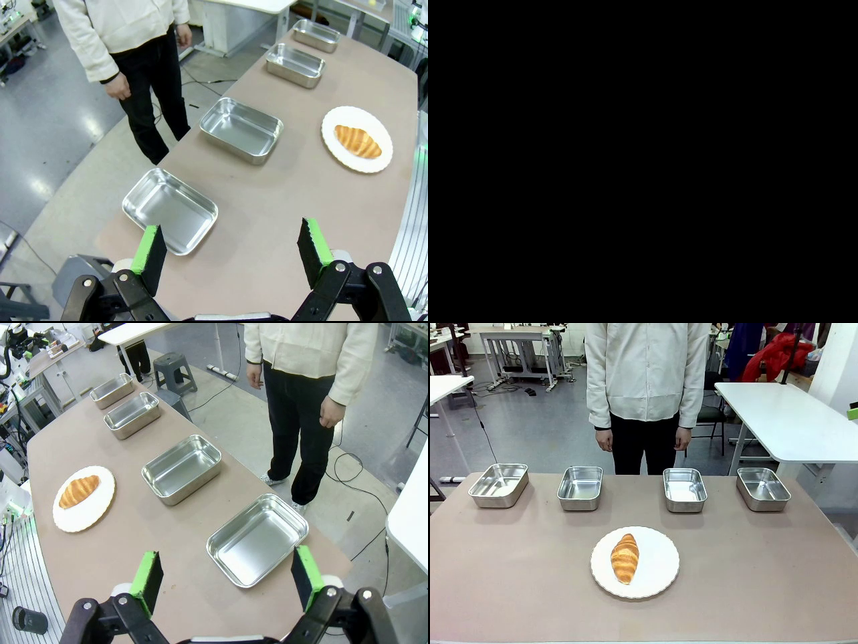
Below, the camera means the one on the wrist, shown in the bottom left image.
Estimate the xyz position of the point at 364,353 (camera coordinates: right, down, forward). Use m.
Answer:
(0.422, -0.380, 0.507)

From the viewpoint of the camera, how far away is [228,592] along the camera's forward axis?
0.446 meters

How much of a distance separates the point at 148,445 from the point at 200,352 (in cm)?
288.5

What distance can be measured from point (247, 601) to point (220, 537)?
13.9 cm

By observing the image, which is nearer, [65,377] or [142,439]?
[142,439]

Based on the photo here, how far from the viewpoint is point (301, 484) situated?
1298 mm

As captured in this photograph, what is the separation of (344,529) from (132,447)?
4.289 feet

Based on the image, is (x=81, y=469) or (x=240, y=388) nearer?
(x=81, y=469)

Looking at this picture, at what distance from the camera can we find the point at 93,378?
300.7 cm

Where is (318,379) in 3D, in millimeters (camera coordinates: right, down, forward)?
(352, -372, 713)

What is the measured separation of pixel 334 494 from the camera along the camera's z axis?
4.920 ft

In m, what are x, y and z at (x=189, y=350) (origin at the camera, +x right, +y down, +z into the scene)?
(-0.358, -1.987, 3.080)

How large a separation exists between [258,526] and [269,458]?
1359 mm

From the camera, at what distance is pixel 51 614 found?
58.9 cm

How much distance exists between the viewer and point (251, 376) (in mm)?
986

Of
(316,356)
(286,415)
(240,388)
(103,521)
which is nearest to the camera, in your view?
(103,521)

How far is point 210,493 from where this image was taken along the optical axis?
58.3 centimetres

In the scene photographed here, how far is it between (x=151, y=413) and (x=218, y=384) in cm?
195.5

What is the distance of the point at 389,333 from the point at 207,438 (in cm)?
497.2

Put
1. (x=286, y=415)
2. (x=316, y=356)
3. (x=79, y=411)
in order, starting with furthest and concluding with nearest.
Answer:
(x=286, y=415) > (x=79, y=411) > (x=316, y=356)

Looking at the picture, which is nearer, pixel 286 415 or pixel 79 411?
pixel 79 411

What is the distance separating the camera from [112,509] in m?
0.600

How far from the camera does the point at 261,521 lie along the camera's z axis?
0.515 meters
